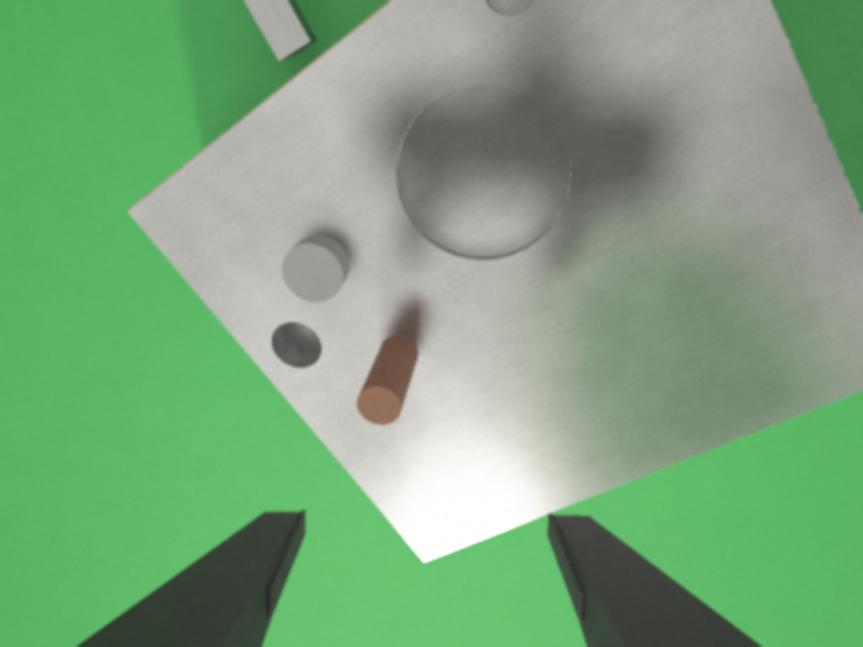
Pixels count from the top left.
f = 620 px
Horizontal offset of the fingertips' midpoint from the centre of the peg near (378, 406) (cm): 2 cm
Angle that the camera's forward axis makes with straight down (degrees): 27 degrees
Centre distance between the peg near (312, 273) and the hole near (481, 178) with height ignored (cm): 6 cm
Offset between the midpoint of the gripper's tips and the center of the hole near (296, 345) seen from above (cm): 5 cm
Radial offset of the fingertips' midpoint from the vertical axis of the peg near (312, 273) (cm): 5 cm
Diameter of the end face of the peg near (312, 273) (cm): 2 cm
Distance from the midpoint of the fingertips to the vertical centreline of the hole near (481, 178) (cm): 5 cm
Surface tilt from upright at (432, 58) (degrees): 90 degrees
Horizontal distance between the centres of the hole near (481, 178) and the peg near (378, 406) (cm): 6 cm
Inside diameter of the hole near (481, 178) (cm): 5 cm
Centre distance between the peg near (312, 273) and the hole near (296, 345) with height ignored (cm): 3 cm
